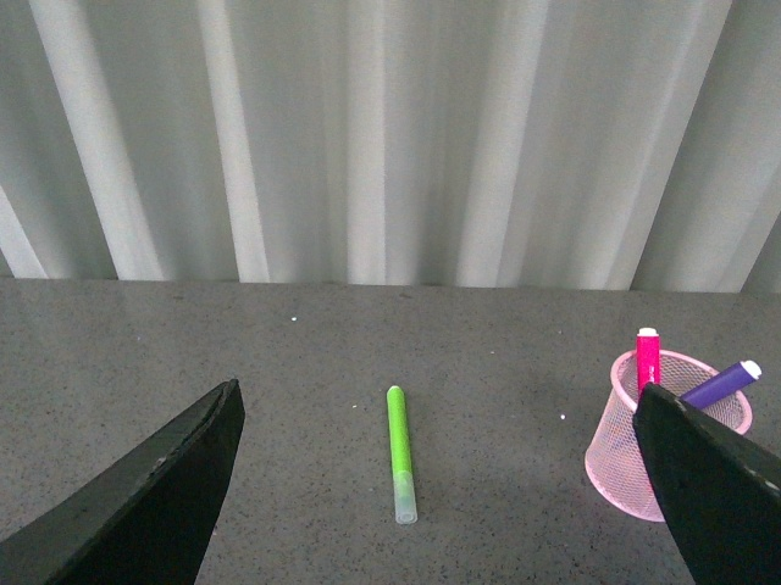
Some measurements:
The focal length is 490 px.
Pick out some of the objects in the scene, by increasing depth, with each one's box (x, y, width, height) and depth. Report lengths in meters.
- purple marker: [680, 361, 81, 49]; 0.317 m
- pink marker: [636, 328, 25, 72]; 0.321 m
- green marker: [387, 385, 30, 139]; 0.391 m

